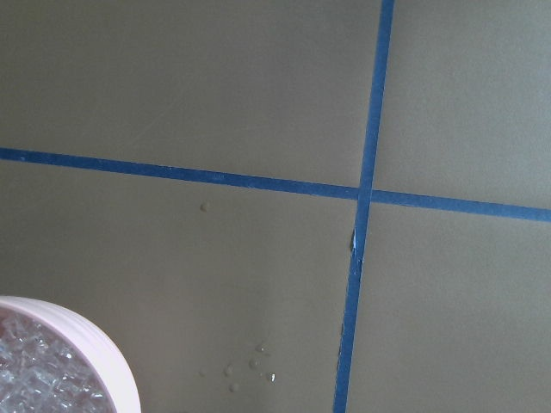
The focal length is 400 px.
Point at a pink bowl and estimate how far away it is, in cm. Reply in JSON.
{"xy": [86, 331], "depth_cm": 26.3}
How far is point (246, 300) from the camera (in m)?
0.328
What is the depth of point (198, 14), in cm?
33.4
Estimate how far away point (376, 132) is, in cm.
32.5
